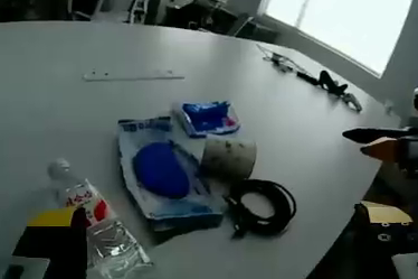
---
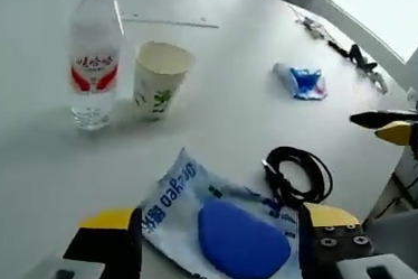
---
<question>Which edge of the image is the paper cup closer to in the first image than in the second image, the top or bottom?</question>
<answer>Bottom.</answer>
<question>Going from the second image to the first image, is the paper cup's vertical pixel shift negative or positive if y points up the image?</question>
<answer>Negative.</answer>
